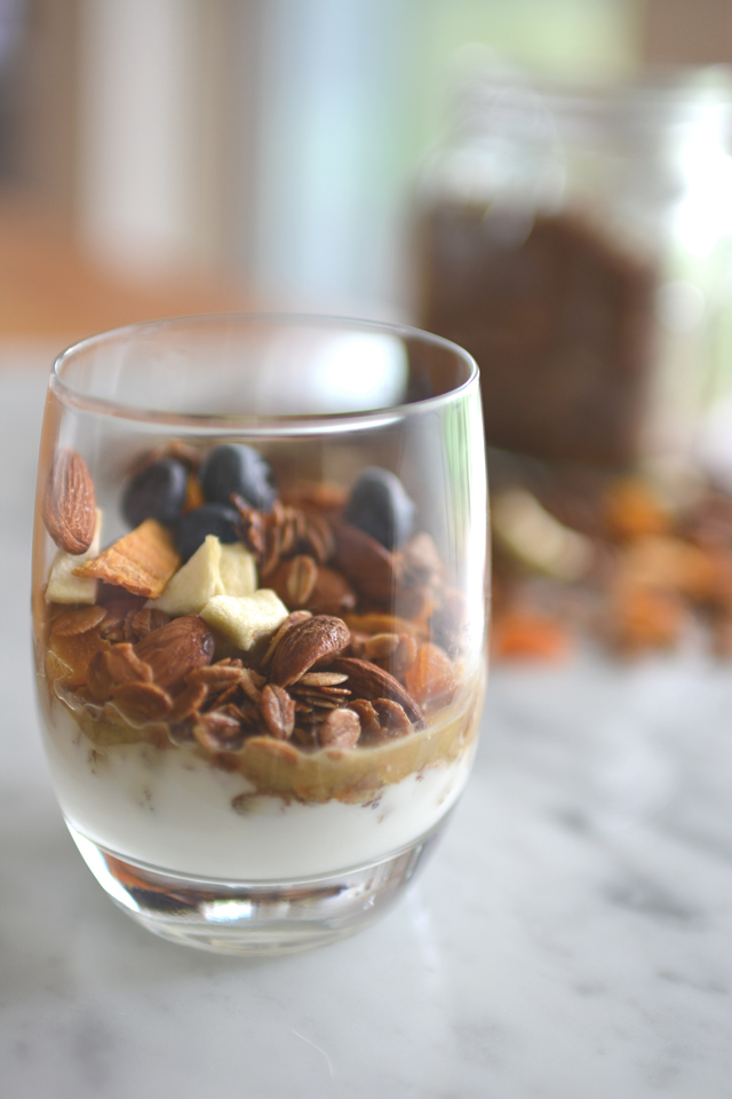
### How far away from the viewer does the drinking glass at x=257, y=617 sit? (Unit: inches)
around 10.6 in

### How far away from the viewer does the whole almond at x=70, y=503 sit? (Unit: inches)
around 10.8 in

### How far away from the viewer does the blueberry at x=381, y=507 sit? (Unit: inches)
around 11.5 in

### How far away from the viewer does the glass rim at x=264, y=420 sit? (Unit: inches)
around 9.9 in

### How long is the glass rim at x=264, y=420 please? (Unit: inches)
around 2.6 in

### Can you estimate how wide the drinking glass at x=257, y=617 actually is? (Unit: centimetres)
around 7.3 cm

